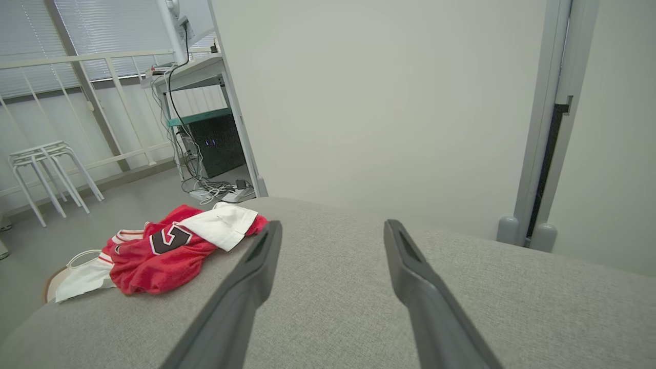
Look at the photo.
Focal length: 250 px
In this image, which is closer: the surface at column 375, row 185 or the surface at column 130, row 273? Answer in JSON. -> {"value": "surface at column 130, row 273"}
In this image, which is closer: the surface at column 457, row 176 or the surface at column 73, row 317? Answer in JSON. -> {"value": "surface at column 73, row 317"}
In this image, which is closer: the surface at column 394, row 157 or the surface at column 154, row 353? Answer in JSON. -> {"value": "surface at column 154, row 353"}
